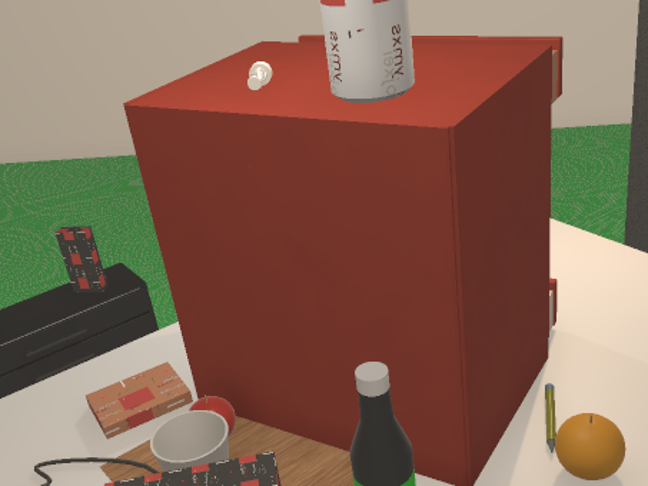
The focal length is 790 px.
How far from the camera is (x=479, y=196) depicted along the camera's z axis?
2.523 feet

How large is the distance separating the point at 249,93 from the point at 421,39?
0.29 meters

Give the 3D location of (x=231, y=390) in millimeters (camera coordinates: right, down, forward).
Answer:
(-121, 193, 1029)

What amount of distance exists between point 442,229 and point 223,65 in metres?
0.41

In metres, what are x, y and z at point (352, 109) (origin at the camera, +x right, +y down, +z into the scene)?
(0.028, -0.129, 0.774)

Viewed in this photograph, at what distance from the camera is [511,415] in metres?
0.97

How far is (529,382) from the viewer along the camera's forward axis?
3.339ft

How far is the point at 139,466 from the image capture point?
0.98 m

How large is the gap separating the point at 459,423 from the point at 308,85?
400 millimetres

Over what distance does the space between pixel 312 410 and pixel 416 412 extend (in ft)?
0.49

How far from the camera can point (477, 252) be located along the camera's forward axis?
2.575ft

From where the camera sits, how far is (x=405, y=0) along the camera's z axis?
759 mm

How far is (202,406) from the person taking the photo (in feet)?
3.22

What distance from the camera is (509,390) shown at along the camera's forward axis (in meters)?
0.95

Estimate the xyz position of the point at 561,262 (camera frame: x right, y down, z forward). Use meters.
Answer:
(0.390, 0.032, 1.303)

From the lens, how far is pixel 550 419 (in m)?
0.95
